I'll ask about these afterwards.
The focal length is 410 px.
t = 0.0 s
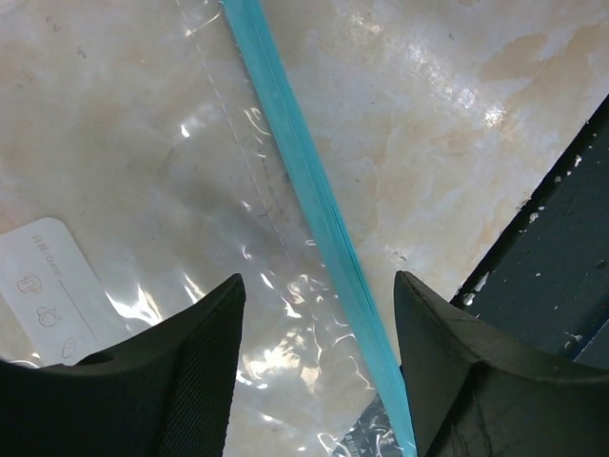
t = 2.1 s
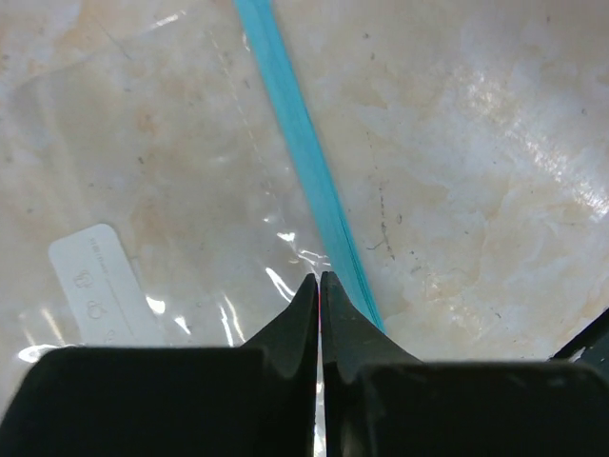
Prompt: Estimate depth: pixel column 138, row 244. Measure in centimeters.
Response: 20.1 centimetres.

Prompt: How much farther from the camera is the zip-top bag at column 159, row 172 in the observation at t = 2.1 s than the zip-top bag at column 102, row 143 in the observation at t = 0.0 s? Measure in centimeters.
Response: 2.9 centimetres.

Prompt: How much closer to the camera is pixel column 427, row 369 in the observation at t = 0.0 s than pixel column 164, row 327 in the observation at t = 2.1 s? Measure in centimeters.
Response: 10.5 centimetres.

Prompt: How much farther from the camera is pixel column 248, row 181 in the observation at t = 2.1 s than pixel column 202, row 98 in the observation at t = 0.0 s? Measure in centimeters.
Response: 2.6 centimetres.

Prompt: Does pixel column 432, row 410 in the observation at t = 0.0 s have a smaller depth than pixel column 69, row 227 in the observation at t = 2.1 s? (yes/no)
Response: Yes.

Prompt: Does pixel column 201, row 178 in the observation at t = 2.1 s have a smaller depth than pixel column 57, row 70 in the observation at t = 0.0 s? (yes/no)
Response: No.

